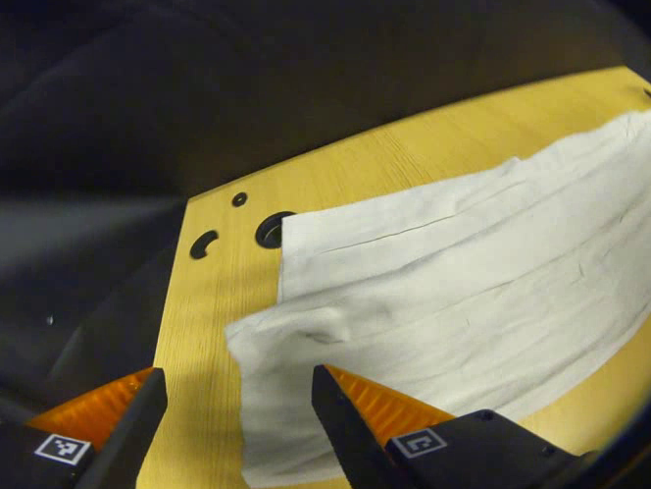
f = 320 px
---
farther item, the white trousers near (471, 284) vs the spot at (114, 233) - the spot at (114, 233)
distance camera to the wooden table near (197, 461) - 18 centimetres
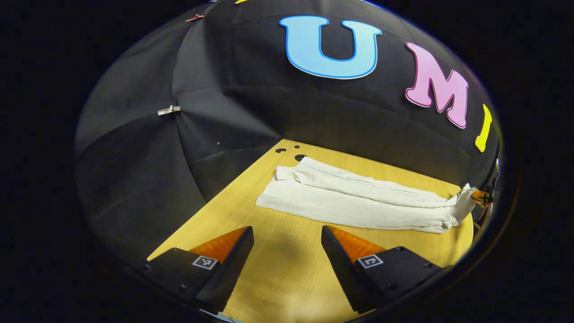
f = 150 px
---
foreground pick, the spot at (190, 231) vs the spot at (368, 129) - the spot at (190, 231)
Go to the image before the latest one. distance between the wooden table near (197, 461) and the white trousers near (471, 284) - 26 centimetres
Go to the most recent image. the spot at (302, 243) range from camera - 24 centimetres
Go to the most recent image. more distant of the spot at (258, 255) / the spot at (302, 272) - the spot at (258, 255)
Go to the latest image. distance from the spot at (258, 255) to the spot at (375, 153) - 55 centimetres
